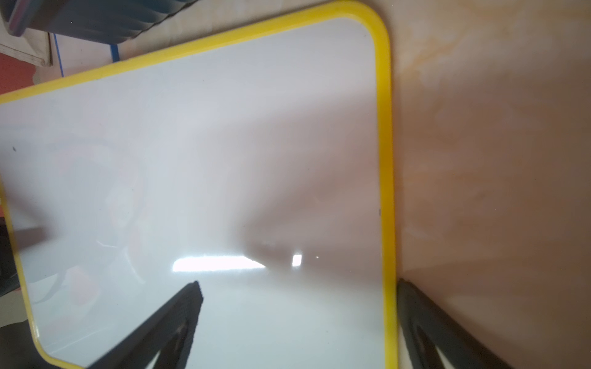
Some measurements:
the yellow-rimmed whiteboard @ (200,160) axial distance ahead of gripper = 5 cm
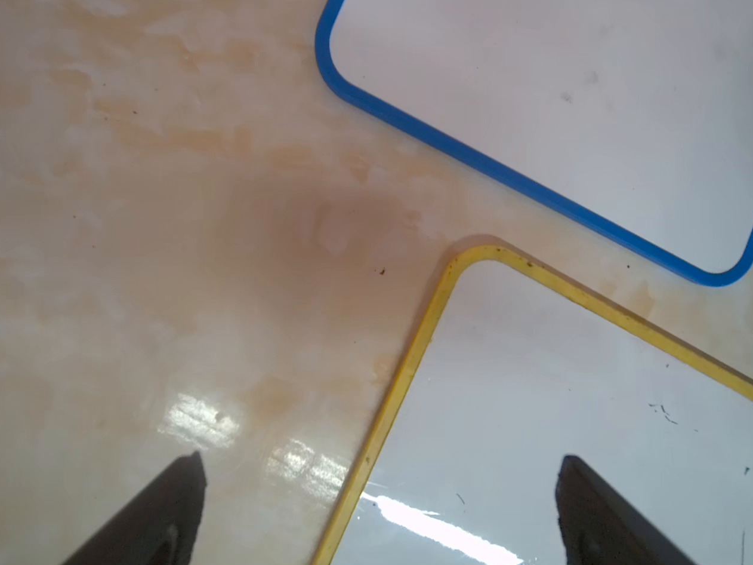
the yellow-rimmed whiteboard @ (537,375) axial distance ahead of gripper = 7 cm
